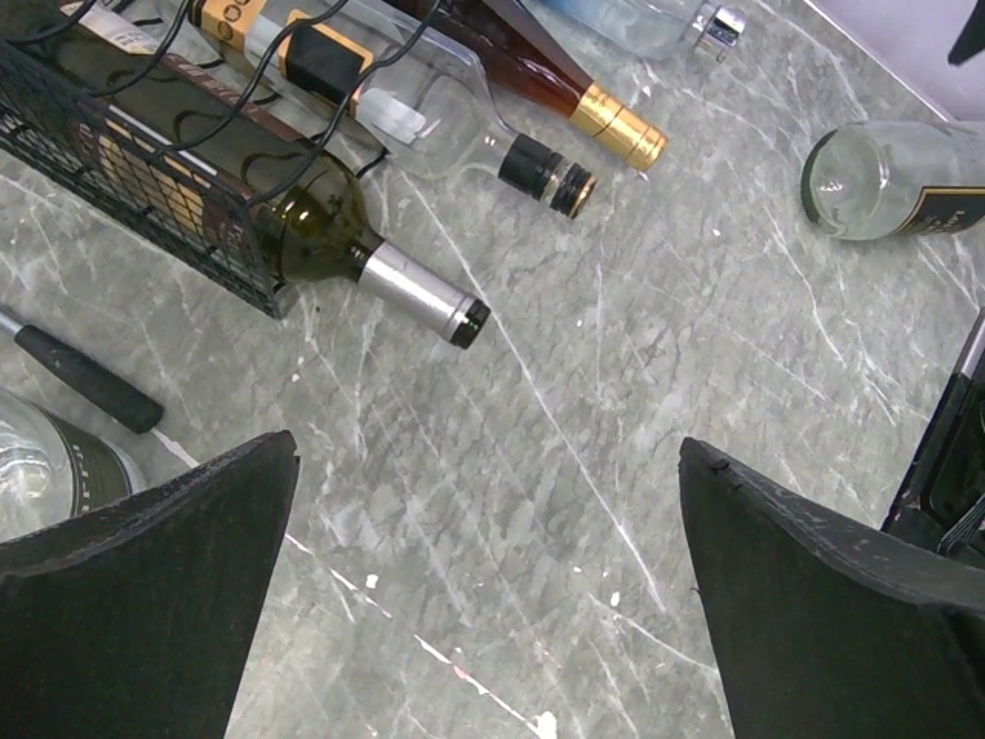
Query: Horizontally in the photo, is the path from the rack at (8, 99) to the slender amber wine bottle at (320, 245) to the right or to the left?
Result: Right
Query: Hey, if I nudge the gripper 6.5 in forward, are the fingertips going to end up short of the rack at (8, 99)?
Result: Yes
Query: Direction in the image for moving the slender amber wine bottle at (320, 245) to the rack at (8, 99)? Answer up or down.
Result: Up
Query: Moving 3 in along the pointing direction, do the gripper's fingertips undershoot the slender amber wine bottle at (320, 245)?
Result: Yes
